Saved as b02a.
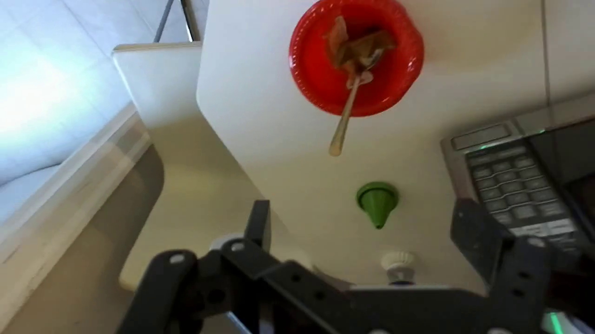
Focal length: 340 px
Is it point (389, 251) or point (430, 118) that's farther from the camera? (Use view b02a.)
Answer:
point (389, 251)
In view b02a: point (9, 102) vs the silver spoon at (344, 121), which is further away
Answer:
point (9, 102)
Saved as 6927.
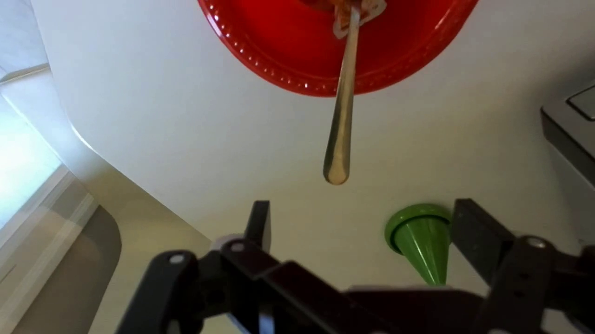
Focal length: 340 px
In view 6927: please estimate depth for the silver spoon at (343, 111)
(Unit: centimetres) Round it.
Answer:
19 centimeters
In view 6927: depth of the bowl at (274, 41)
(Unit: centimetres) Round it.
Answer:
19 centimeters
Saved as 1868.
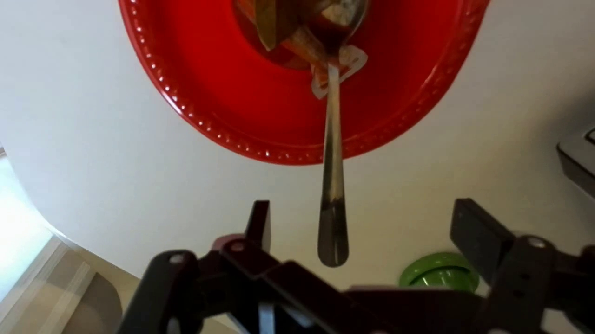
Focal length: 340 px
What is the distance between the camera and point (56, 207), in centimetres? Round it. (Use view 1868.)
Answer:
25 centimeters
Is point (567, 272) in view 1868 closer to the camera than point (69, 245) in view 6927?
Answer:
yes
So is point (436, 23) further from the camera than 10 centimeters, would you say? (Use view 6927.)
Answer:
yes
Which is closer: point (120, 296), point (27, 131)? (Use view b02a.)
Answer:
point (120, 296)
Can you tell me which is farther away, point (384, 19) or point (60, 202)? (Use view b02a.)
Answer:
point (60, 202)
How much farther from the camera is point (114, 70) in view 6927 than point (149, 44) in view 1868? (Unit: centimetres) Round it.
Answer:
10 centimeters
